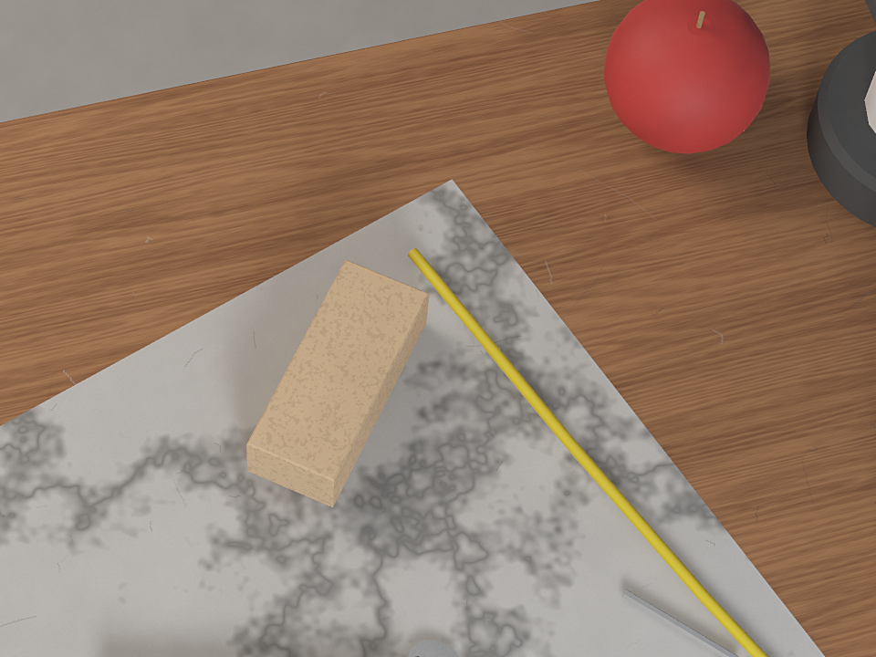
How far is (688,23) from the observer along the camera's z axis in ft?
3.597

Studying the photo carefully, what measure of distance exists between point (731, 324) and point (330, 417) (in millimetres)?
205

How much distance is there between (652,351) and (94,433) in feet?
0.870

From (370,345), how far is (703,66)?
0.682ft

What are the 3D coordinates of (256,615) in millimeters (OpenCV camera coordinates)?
(-80, 127, 1020)

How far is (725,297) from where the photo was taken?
1.112 meters

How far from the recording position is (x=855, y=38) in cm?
119.0

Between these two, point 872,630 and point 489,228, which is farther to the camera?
point 489,228

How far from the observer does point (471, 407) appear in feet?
3.529

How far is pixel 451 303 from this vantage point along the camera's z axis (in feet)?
3.596

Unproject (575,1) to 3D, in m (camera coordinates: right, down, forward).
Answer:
(0.125, -0.298, 2.097)

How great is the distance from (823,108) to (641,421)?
184mm

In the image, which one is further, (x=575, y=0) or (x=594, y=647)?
(x=575, y=0)

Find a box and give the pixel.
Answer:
(338,383)

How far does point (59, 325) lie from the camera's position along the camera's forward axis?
108.4 cm

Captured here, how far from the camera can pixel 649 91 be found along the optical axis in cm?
109.7

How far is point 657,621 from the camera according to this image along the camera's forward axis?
1030mm

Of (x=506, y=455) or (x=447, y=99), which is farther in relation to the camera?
(x=447, y=99)
